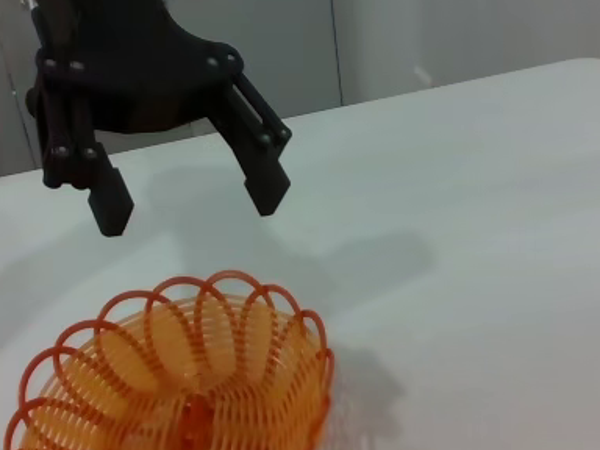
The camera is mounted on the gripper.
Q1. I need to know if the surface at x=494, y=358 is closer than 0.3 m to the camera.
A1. No.

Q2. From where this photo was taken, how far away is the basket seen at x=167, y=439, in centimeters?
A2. 45.8 cm, roughly.

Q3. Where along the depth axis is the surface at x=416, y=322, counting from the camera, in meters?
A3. 0.533 m, roughly.

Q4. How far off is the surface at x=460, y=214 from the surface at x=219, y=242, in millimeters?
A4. Roughly 161 mm in a straight line.

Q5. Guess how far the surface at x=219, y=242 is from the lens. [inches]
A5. Looks like 24.7 in.

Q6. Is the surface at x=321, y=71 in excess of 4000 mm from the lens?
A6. No.

